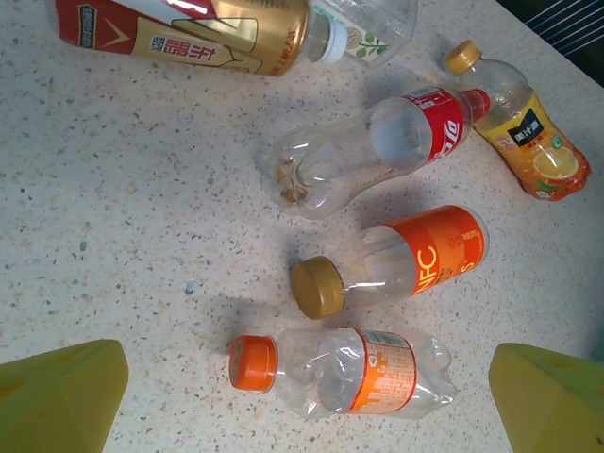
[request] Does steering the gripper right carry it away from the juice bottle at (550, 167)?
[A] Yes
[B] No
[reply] [B]
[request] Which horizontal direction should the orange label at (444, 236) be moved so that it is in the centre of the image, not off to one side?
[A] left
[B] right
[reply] [A]
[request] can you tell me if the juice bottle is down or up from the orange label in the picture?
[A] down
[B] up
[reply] [B]
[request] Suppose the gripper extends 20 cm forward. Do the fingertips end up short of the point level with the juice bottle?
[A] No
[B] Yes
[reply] [B]
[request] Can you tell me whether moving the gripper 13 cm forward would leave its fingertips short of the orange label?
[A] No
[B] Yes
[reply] [B]
